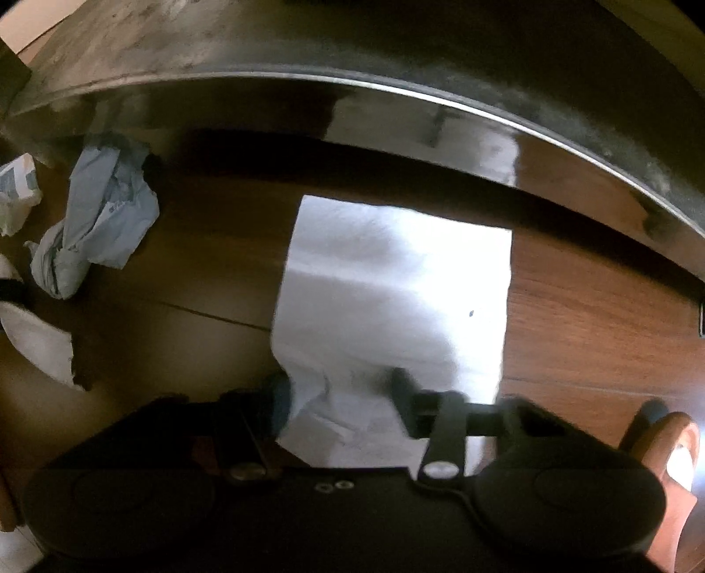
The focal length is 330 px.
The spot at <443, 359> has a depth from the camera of 16.5 cm.
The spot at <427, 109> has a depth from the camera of 7.7 cm.
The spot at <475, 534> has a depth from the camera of 3.8 cm.
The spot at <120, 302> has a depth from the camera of 17.2 cm.
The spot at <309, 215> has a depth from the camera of 18.0 cm.
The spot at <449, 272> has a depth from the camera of 17.2 cm.
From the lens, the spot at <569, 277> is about 17.4 cm away.
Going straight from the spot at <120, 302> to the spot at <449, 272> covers 20.1 cm.
